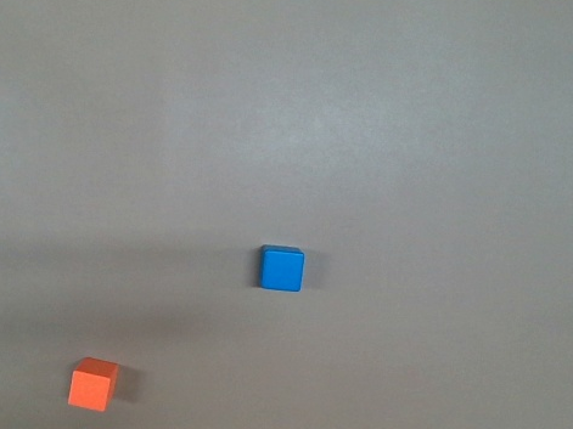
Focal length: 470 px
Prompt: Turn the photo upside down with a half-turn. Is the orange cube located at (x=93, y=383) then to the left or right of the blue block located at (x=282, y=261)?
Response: right

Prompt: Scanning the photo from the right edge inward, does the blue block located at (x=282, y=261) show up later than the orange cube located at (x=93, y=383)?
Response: no

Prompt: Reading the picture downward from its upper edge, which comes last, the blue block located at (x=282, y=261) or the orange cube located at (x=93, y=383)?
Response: the orange cube

